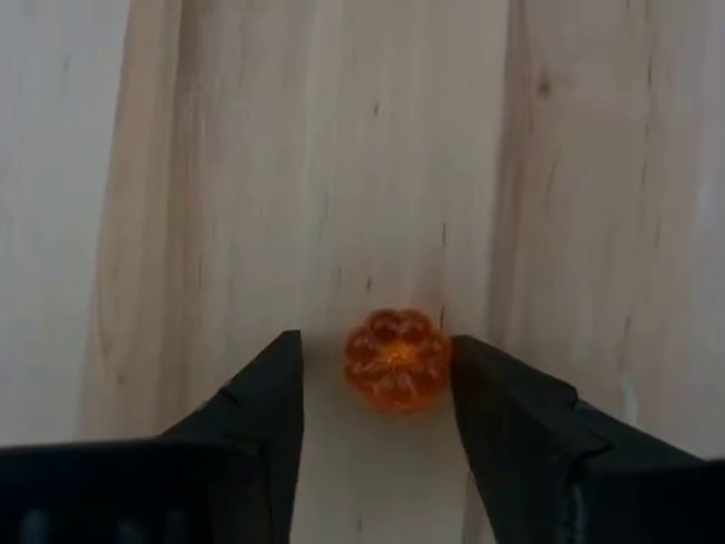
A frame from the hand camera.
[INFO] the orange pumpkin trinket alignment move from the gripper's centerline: left 0.2 centimetres and up 0.4 centimetres
